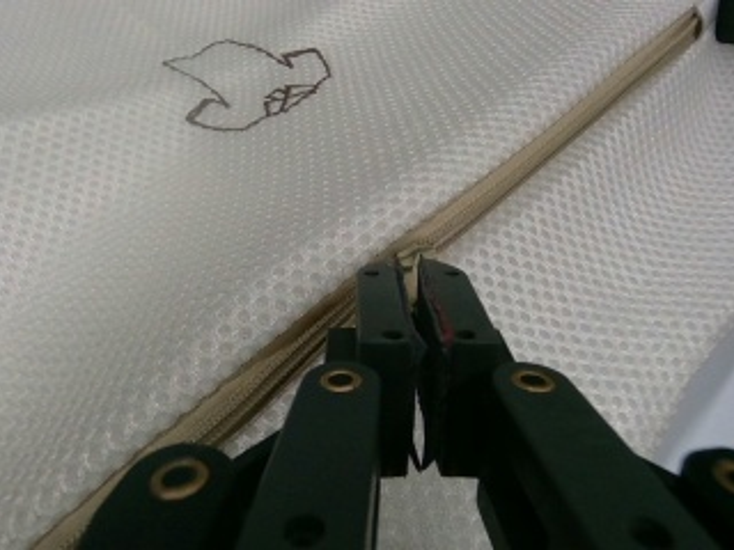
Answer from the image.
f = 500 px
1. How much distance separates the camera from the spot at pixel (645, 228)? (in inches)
The camera is 6.5 inches from the spot at pixel (645, 228).
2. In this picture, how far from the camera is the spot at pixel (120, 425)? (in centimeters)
It's 9.0 centimeters away.
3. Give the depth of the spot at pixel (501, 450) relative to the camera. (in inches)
Around 2.7 inches.
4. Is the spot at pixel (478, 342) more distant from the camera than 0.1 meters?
no
